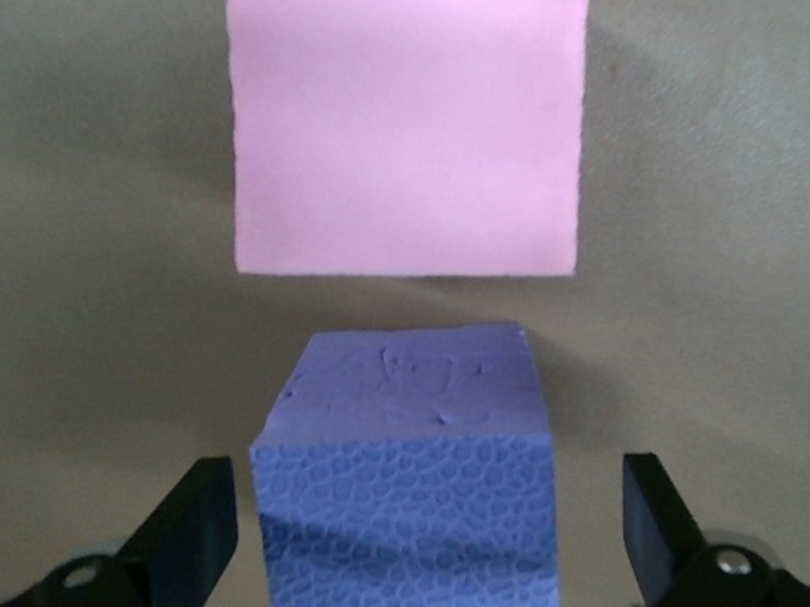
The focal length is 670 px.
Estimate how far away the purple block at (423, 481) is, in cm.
12.4
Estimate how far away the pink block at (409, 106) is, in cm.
11.6
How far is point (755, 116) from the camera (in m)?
0.17
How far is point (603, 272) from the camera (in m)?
0.18
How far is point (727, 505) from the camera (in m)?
0.20
